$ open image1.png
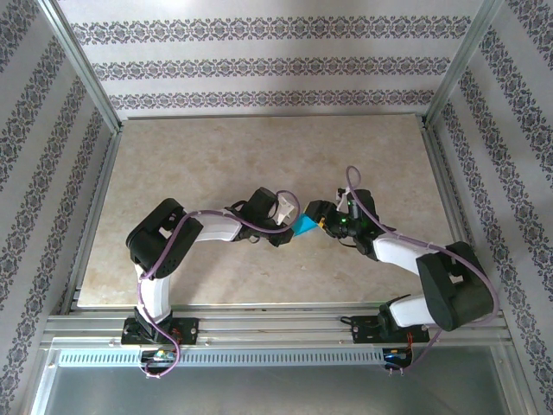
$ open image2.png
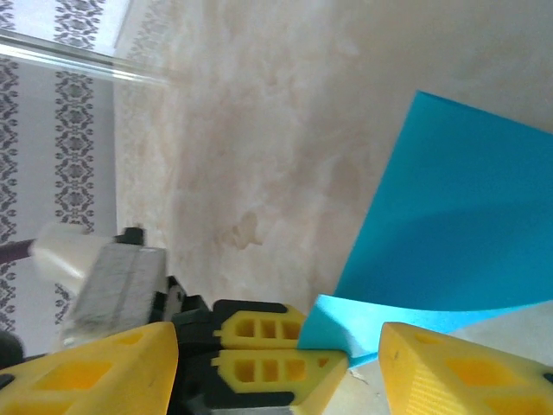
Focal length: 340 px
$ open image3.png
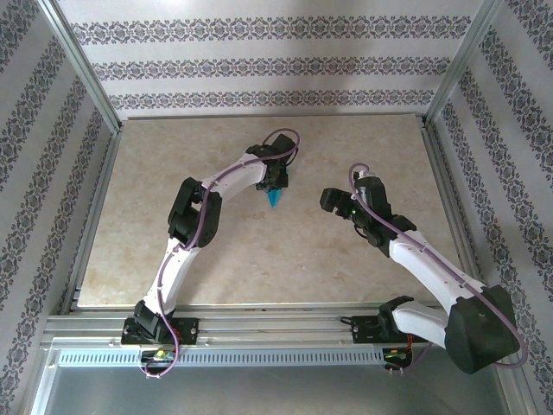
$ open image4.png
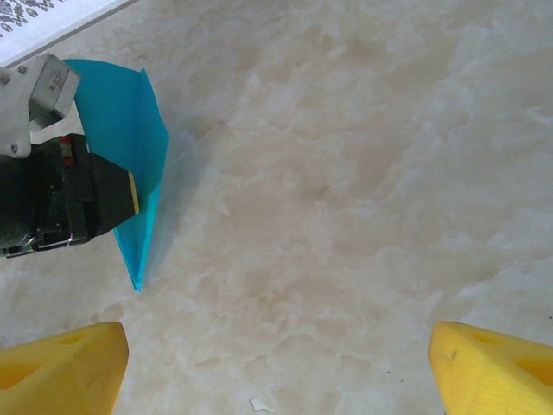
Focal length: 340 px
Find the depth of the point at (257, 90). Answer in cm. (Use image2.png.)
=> 24.8
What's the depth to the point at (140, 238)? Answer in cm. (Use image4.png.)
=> 28.9
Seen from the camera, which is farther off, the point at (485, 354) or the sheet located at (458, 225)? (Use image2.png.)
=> sheet located at (458, 225)
